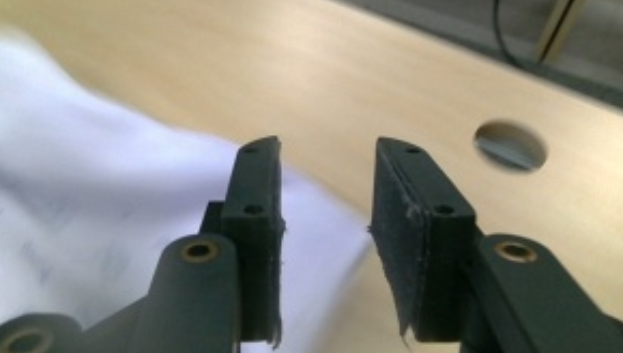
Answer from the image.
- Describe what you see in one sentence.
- Two dark gripper fingers reach over a light wood-coloured tabletop with a white cloth lying on the left and a round hole in the surface on the right.
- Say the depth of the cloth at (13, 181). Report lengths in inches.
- From the viewpoint of this photo, the cloth at (13, 181) is 11.1 inches away.
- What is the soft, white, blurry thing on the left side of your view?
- It is a white cloth lying on the table.
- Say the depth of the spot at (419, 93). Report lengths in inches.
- The range from the camera to the spot at (419, 93) is 14.6 inches.
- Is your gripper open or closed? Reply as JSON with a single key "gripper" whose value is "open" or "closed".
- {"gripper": "open"}
